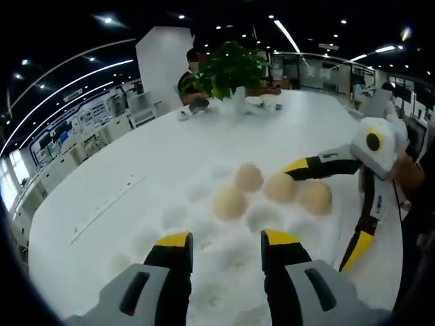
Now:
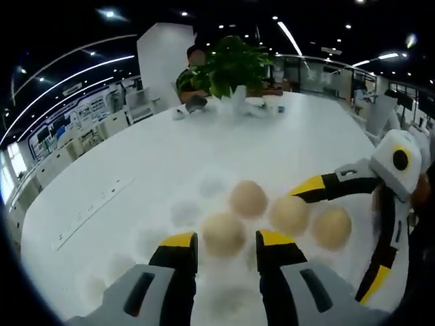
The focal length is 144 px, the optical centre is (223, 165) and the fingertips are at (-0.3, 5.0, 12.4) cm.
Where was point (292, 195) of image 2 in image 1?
[284, 173]
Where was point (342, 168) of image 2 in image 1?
[325, 152]
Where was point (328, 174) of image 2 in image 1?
[312, 157]
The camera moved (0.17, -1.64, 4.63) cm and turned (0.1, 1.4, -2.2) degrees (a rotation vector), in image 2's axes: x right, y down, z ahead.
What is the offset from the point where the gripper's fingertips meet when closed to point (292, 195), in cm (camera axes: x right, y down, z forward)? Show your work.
Same point in image 1: (284, 173)
Lens distortion: too large to triangulate
Depth by eye ≈ 13.6 cm
Right of the camera ≈ 7.2 cm
Down from the camera ≈ 3.2 cm
From the fingertips = (right, down, depth) - fingertips = (7.2, 3.2, 13.6) - (-0.3, 5.0, 12.4) = (7.5, -1.8, 1.2) cm
Between the fingers? no
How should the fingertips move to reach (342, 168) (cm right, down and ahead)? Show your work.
Same point in image 1: (325, 152)
Lens distortion: too large to triangulate
Depth by eye ≈ 13.7 cm
Right of the camera ≈ 15.1 cm
Down from the camera ≈ 0.4 cm
From the fingertips = (right, down, depth) - fingertips = (15.1, 0.4, 13.7) - (-0.3, 5.0, 12.4) = (15.4, -4.6, 1.3) cm
Between the fingers? no
